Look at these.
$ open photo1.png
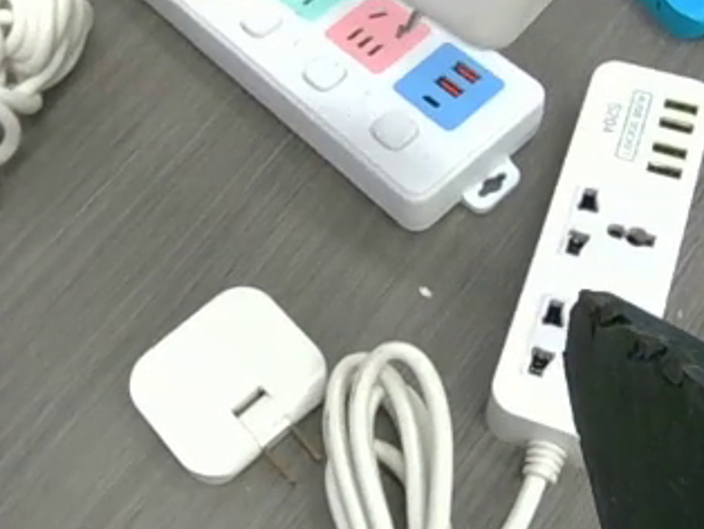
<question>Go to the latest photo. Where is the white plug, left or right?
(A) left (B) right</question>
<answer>(A) left</answer>
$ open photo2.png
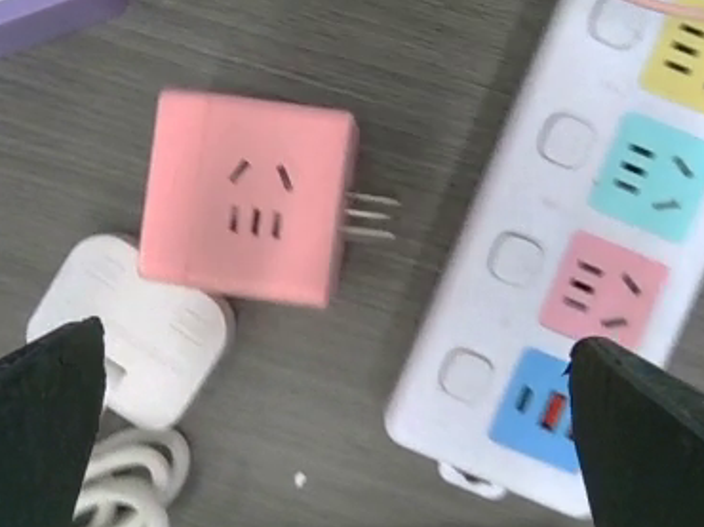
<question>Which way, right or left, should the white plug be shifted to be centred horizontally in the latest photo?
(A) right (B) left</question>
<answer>(A) right</answer>
